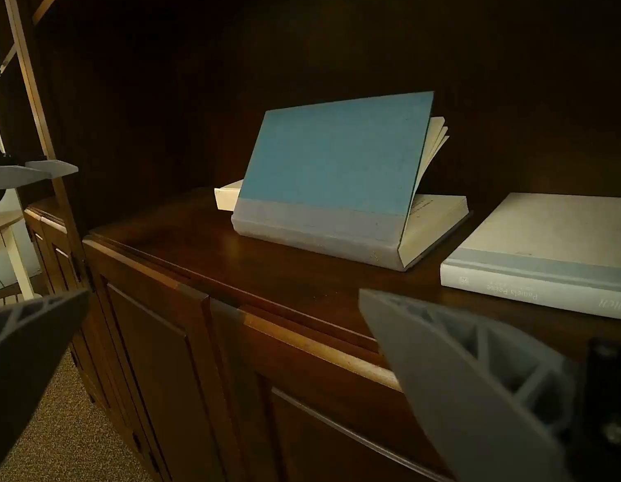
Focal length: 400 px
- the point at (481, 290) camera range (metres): 0.330
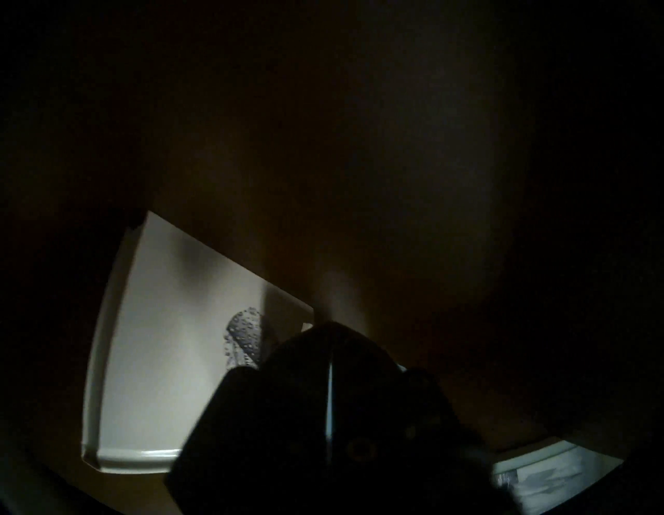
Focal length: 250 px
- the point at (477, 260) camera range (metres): 0.291
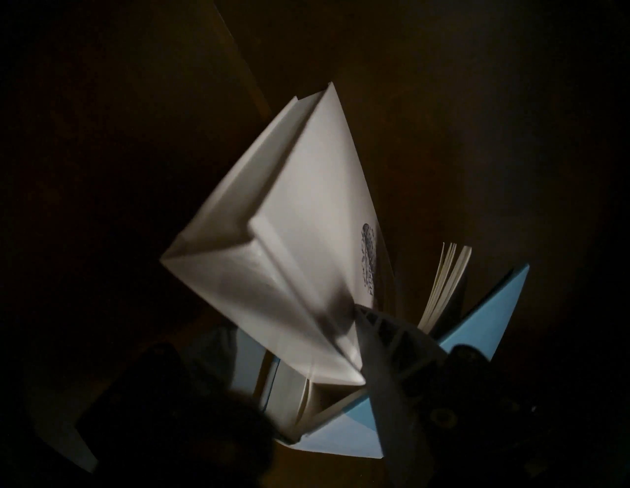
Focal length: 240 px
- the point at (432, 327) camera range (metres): 0.119
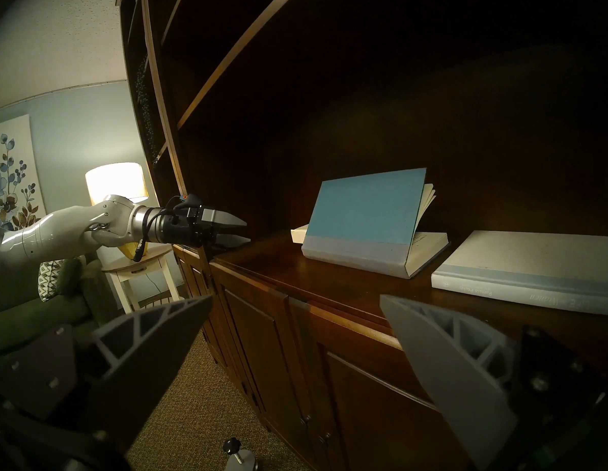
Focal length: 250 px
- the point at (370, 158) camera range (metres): 0.554
